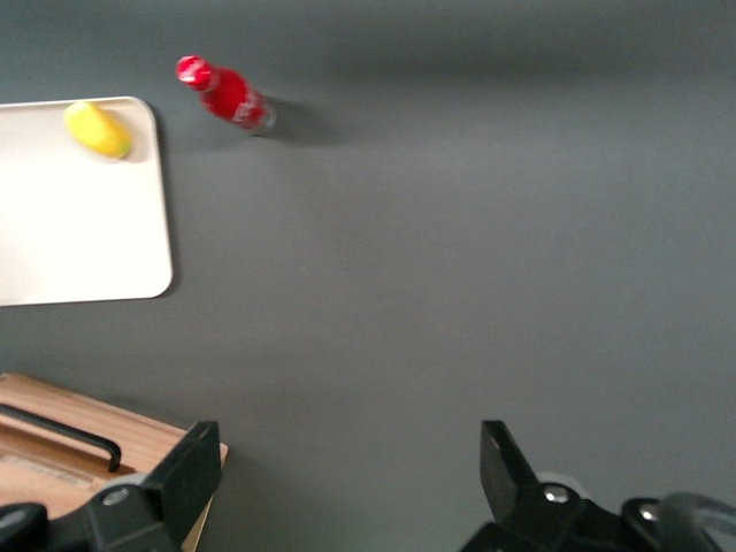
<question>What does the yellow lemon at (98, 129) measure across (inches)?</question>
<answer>2.0in.</answer>
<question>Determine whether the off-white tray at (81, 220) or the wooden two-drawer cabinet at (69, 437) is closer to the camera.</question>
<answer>The wooden two-drawer cabinet.</answer>
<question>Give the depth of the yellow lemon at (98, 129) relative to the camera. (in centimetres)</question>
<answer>54.4cm.</answer>
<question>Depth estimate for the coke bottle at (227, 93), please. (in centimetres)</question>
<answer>44.9cm.</answer>
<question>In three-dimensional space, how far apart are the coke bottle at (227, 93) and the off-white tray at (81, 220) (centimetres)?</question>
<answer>31.8cm.</answer>
